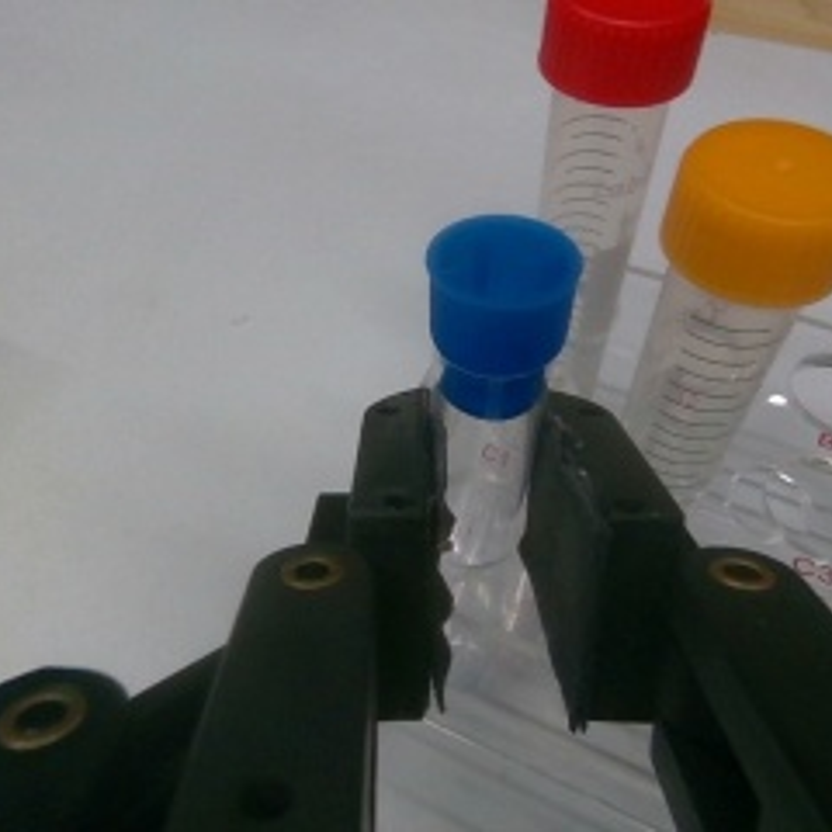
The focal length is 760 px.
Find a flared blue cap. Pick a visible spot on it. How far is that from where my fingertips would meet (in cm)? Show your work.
Where the fingertips would meet: pixel (467, 459), depth ≈ 11.2 cm
Flared blue cap: pixel (504, 261), depth ≈ 6.7 cm
Ahead = object depth - fingertip depth = 6.7 - 11.2 = -4.5 cm
Right of the fingertips ≈ 0.0 cm
Down from the fingertips ≈ -2.0 cm
Distance = √(ahead² + right² + down²) = √((-4.5)² + 0.0² + (-2.0)²) = 4.9 cm
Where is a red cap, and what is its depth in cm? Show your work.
Position in the image: (622, 43)
Edge pixels: (542, 53), (698, 53)
Size in pixels = 698 - 542 = 156 px
Real size ≈ 2.0 cm
Depth = focal length × real size / size in pixels = 760 × 2.0 / 156 = 9.7 cm
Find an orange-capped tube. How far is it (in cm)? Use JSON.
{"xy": [774, 199], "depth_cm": 7.8}
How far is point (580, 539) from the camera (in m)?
0.078
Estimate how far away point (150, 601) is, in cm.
18.1
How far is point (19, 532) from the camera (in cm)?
19.4
